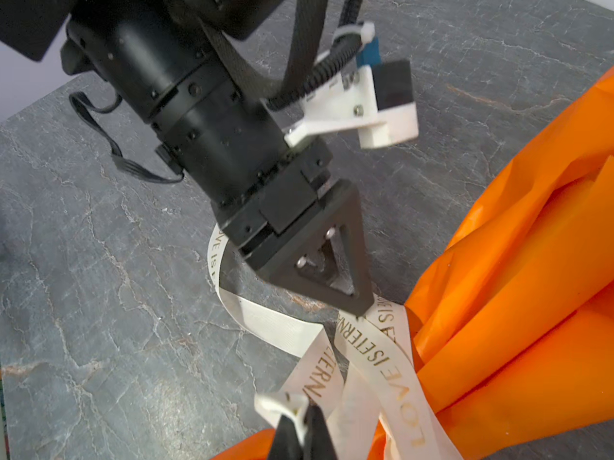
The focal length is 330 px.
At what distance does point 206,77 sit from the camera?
15.6 cm

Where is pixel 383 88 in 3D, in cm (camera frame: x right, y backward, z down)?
(3.7, -16.3, -6.5)

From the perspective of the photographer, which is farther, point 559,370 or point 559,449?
point 559,449

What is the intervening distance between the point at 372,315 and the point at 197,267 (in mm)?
177

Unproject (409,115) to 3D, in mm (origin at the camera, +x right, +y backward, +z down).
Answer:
(52, -170, -54)

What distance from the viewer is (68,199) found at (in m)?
0.378

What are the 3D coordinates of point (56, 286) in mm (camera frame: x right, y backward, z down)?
(-254, -323, 54)

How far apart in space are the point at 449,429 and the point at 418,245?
143 mm

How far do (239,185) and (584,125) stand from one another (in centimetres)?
19.2

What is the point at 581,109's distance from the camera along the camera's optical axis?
19.5 cm

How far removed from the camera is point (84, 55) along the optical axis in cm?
15.0

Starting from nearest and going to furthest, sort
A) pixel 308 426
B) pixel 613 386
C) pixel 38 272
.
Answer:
pixel 308 426, pixel 613 386, pixel 38 272

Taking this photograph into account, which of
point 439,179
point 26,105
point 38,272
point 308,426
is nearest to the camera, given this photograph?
point 308,426

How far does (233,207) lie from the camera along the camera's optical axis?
168 mm

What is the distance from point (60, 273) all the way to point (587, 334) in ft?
1.398

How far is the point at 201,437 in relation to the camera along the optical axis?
0.777 feet

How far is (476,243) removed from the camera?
190mm

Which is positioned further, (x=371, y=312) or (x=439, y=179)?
(x=439, y=179)

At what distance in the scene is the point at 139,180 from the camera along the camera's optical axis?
371mm

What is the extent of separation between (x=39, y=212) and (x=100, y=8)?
0.336m

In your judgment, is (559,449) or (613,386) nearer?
(613,386)

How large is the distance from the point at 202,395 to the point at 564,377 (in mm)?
231

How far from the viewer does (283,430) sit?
0.260 ft
